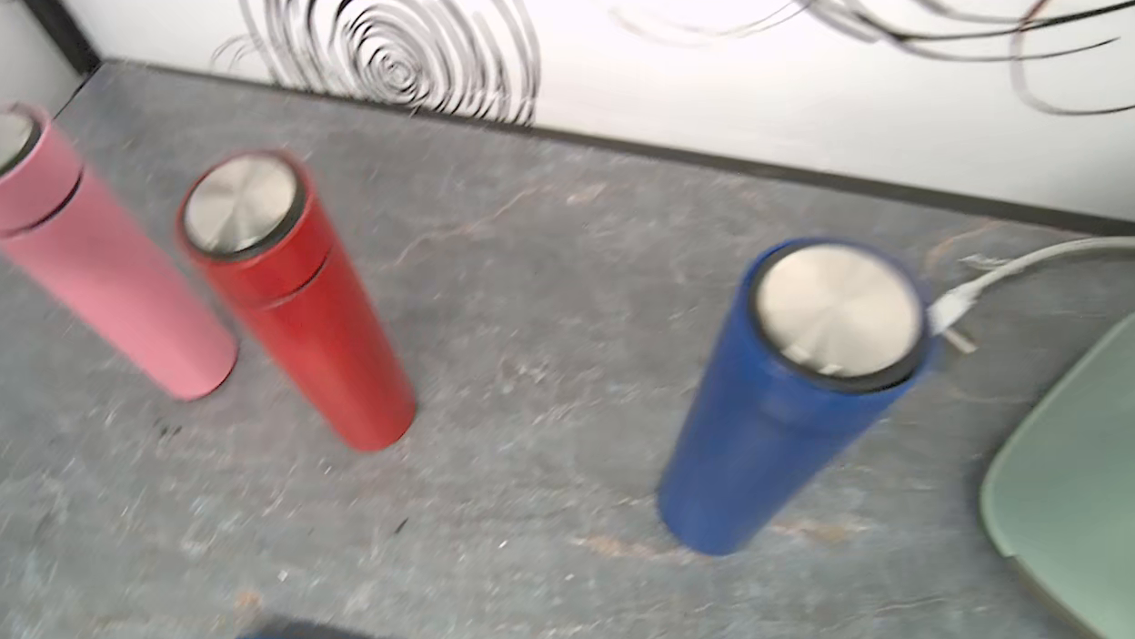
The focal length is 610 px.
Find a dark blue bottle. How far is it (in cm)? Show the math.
Position in the image: (825, 342)
Endpoints: (721, 331), (837, 452)
Size in the image = sqrt((837 - 721)^2 + (452 - 331)^2) = 168 px
True size ≈ 6.1 cm
Distance from the camera = focal length * true size / size in the image = 610 * 6.1 / 168 = 22.1 cm
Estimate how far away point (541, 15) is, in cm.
52.5
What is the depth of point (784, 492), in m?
0.279
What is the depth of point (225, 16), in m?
0.652
